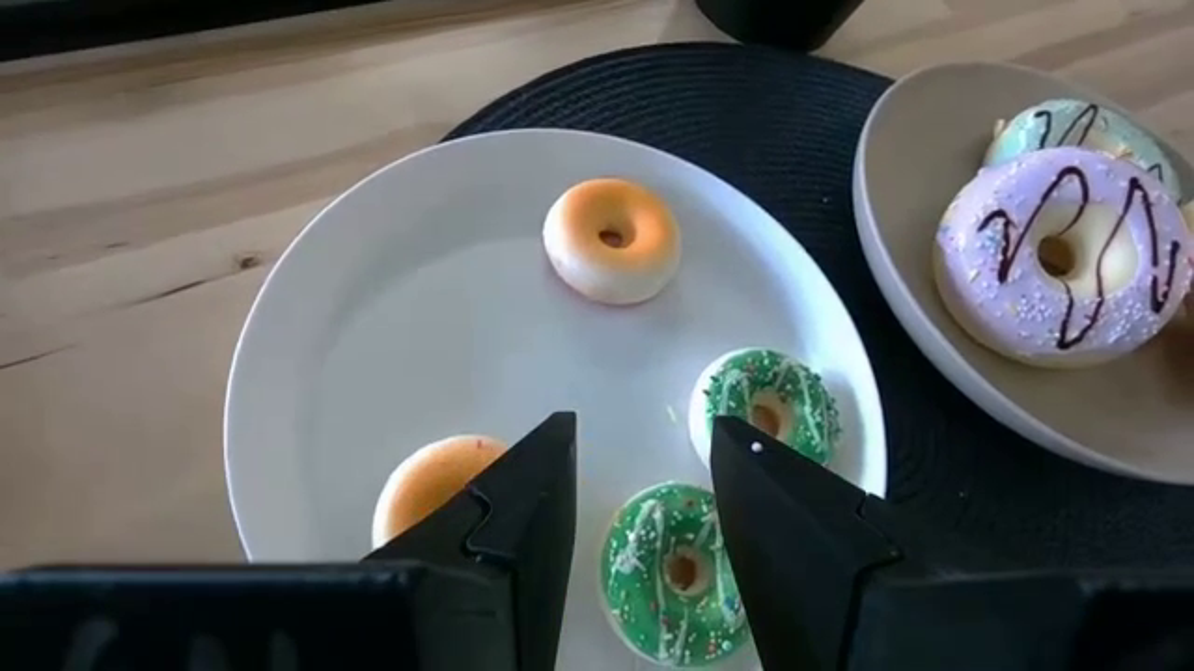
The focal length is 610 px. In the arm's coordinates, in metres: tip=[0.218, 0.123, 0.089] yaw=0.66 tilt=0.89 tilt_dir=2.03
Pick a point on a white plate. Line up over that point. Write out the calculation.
White plate: pixel (420, 338)
Where the gripper would land: (566, 545)
Gap right in the picture ≈ -0.052 m
Gap up in the picture ≈ 0.063 m
Picture right, in the arm's axes = (cos(yaw), sin(yaw)) = (cos(0.66), sin(0.66)) = (0.790, 0.613)
Picture up, in the arm's axes = (-sin(yaw), cos(yaw)) = (-0.613, 0.790)
Move = gap right × picture right + gap up × picture up = -0.052 × (0.790, 0.613) + 0.063 × (-0.613, 0.790) = (-0.080, 0.018) m
New position = tip + move = (0.218, 0.123) + (-0.080, 0.018) = (0.138, 0.141) m
Distance to move = √((-0.080)² + 0.018²) = 0.082 m
Already lined up (within 0.02 m)? 0.082 ≥ 0.02, so no
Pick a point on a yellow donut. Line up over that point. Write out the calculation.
Yellow donut: pixel (433, 474)
Where the gripper would land: (566, 545)
Gap right in the picture ≈ -0.041 m
Gap up in the picture ≈ 0.013 m
Picture right, in the arm's axes = (cos(yaw), sin(yaw)) = (cos(0.66), sin(0.66)) = (0.790, 0.613)
Picture up, in the arm's axes = (-sin(yaw), cos(yaw)) = (-0.613, 0.790)
Move = gap right × picture right + gap up × picture up = -0.041 × (0.790, 0.613) + 0.013 × (-0.613, 0.790) = (-0.040, -0.015) m
New position = tip + move = (0.218, 0.123) + (-0.040, -0.015) = (0.178, 0.108) m
Distance to move = √((-0.040)² + (-0.015)²) = 0.043 m
Already lined up (within 0.02 m)? 0.043 ≥ 0.02, so no
